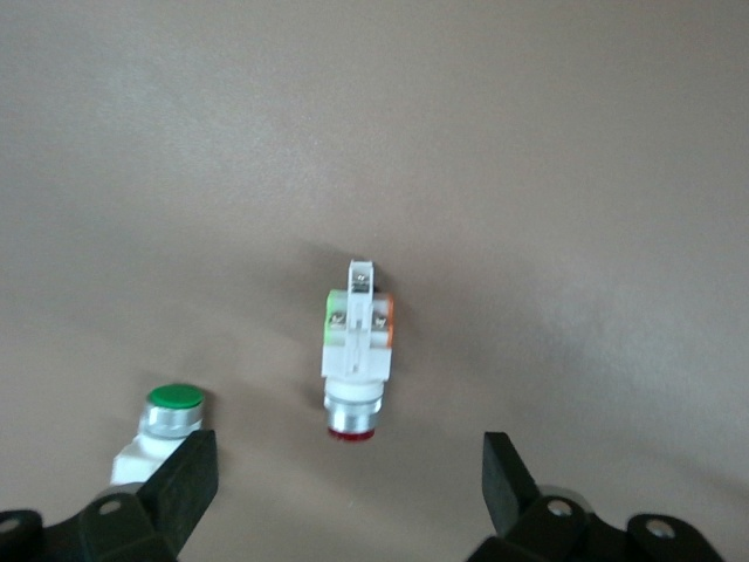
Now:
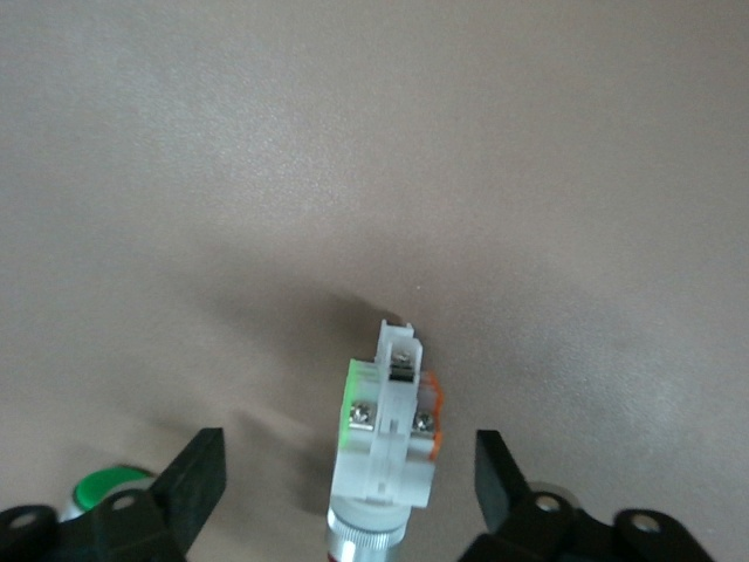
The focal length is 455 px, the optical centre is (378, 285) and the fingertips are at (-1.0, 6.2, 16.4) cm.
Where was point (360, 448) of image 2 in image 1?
[338, 342]
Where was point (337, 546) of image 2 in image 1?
[332, 417]
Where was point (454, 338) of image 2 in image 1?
[406, 269]
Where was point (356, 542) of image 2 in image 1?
[345, 411]
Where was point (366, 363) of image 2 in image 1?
[342, 290]
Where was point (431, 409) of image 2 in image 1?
[385, 312]
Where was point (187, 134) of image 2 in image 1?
[199, 141]
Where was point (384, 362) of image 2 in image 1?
[349, 283]
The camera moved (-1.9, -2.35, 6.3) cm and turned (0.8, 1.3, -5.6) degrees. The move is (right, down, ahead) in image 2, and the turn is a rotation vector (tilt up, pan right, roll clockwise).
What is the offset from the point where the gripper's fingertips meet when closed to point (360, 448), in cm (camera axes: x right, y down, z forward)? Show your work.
Same point in image 1: (338, 342)
Lens distortion: small
With the camera's turn undone = (338, 342) rotated by (-0.8, -1.3, 5.6) degrees = (322, 344)
Parallax in y = 344 - 448 = -104 px
Pixels from centre = 344 - 285 = 59 px
Depth = (focal length × move down - pixels from centre × move ahead) / parallax = (455 × (-2.35) - 59 × 6.3) / (-104) = (-1069.25 - 371.7) / (-104) = -1440.95 / (-104) = 13.9 cm
Right of the camera = (x - centre x) × depth / focal length = (360 - 378) × 13.9 / 455 = -0.5 cm
Down from the camera = (y - centre y) × depth / focal length = (448 - 285) × 13.9 / 455 = 5.0 cm
Offset = (right, down, depth) - fingertips = (-0.5, 5.0, 13.9) - (-1.0, 6.2, 16.4) = (0.5, -1.2, -2.5) cm
Between the fingers? maybe
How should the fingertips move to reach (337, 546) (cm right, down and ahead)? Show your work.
Same point in image 1: (332, 417)
Lens distortion: small
With the camera's turn undone = (332, 417) rotated by (-0.8, -1.3, 5.6) degrees = (308, 419)
Parallax in y = 419 - 546 = -127 px
Pixels from centre = 419 - 285 = 134 px
Depth = (focal length × move down - pixels from centre × move ahead) / parallax = (455 × (-2.35) - 134 × 6.3) / (-127) = (-1069.25 - 844.2) / (-127) = -1913.45 / (-127) = 15.1 cm
Right of the camera = (x - centre x) × depth / focal length = (337 - 378) × 15.1 / 455 = -1.4 cm
Down from the camera = (y - centre y) × depth / focal length = (546 - 285) × 15.1 / 455 = 8.7 cm
Offset = (right, down, depth) - fingertips = (-1.4, 8.7, 15.1) - (-1.0, 6.2, 16.4) = (-0.4, 2.5, -1.3) cm
Between the fingers? no
